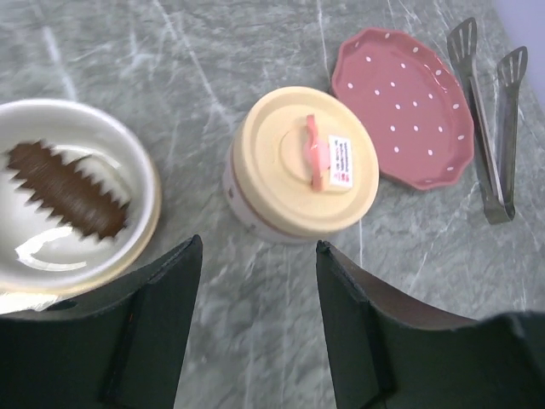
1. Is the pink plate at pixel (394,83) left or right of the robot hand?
Right.
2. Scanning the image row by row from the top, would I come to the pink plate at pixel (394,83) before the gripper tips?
Yes.
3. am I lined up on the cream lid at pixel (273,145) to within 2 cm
No.
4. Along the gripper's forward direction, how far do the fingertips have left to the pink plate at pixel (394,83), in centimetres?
27.6 cm.
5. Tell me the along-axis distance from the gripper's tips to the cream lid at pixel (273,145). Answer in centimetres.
10.6 cm.
